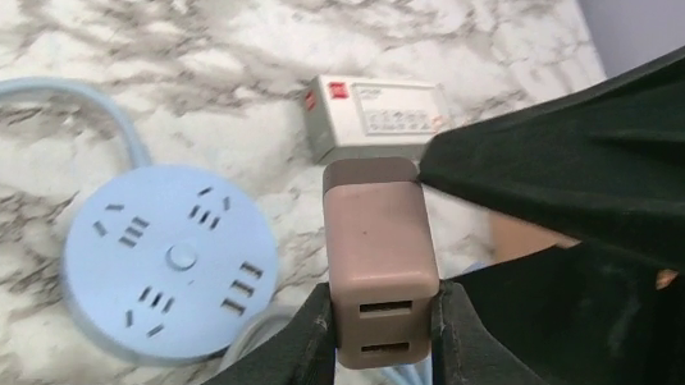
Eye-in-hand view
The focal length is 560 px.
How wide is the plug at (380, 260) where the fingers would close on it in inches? 1.0
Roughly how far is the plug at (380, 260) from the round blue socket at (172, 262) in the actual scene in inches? 7.9
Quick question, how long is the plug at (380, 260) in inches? 2.2
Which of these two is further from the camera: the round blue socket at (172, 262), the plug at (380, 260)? round blue socket
